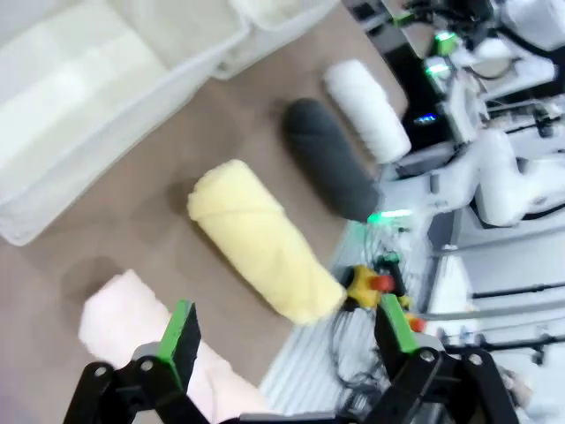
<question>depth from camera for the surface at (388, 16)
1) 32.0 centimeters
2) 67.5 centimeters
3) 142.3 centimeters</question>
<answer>3)</answer>
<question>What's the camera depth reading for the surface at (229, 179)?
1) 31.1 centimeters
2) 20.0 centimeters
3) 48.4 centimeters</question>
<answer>1)</answer>
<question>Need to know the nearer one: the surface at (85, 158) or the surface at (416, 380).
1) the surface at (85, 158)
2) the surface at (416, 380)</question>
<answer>2)</answer>
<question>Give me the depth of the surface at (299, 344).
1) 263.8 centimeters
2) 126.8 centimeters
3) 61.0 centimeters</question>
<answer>3)</answer>
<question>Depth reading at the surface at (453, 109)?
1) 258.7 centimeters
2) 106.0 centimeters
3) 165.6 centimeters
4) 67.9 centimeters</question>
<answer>3)</answer>
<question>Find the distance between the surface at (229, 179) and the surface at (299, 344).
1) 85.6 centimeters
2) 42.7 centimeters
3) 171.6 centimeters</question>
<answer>2)</answer>
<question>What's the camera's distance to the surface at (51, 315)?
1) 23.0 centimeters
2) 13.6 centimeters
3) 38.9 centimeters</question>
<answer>1)</answer>
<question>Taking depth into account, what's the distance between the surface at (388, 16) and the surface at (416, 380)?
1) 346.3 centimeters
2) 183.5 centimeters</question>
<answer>2)</answer>
